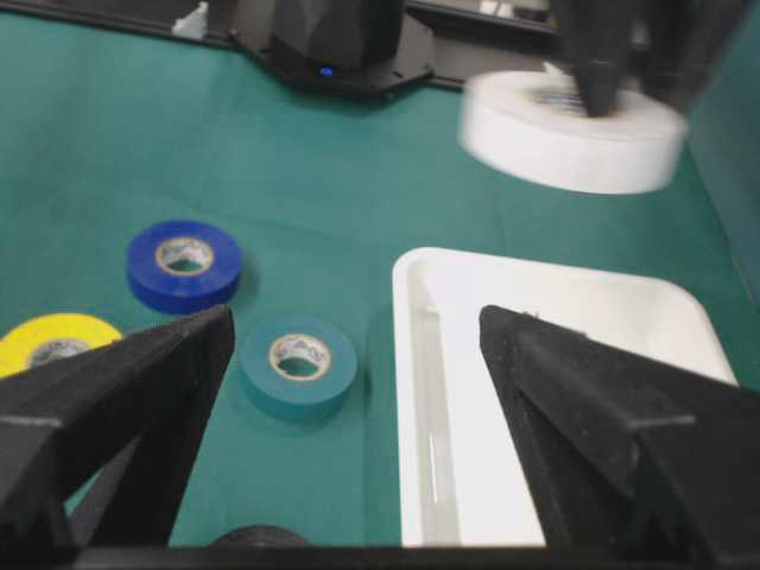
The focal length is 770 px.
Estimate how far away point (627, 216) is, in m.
0.66
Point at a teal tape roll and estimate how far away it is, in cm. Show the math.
Pixel: (291, 394)
Edges: (248, 379), (356, 355)
Span in the image = √((356 - 248)² + (379 - 355)²) = 111 px
Physical span ≈ 6.8 cm
Distance from the camera = focal length × physical span / span in the image = 770 × 6.8 / 111 = 47.2 cm
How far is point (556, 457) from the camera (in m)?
0.12
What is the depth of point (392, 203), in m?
0.61
